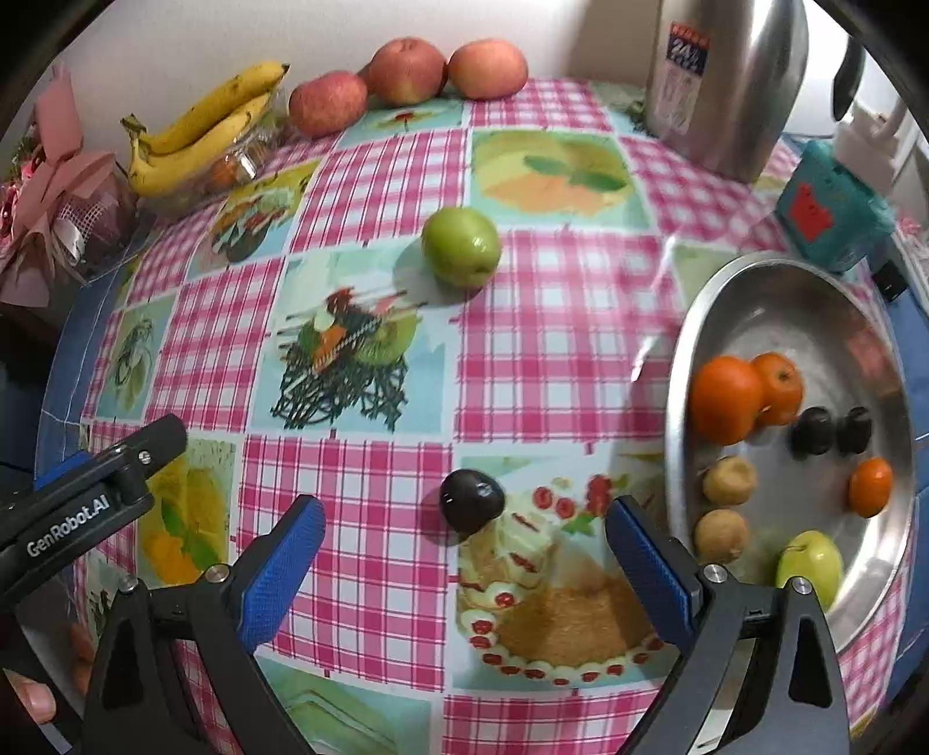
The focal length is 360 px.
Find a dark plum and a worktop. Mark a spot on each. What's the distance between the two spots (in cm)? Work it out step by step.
Dark plum: pixel (472, 501), depth ~ 13.5 cm
Worktop: pixel (523, 360), depth ~ 16.8 cm
Offset in the image plane ~ 6.3 cm
Depth offset = 16.8 - 13.5 = 3.3 cm
Straight-line distance = sqrt(offset in the image plane**2 + depth offset**2) = sqrt(6.3**2 + 3.3**2) = 7.1 cm
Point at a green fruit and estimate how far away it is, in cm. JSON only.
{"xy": [462, 247], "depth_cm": 15.4}
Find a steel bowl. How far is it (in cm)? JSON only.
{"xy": [755, 291], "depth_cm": 14.0}
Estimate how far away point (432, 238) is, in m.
0.160
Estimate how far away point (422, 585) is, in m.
0.145
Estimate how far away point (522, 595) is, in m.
0.138
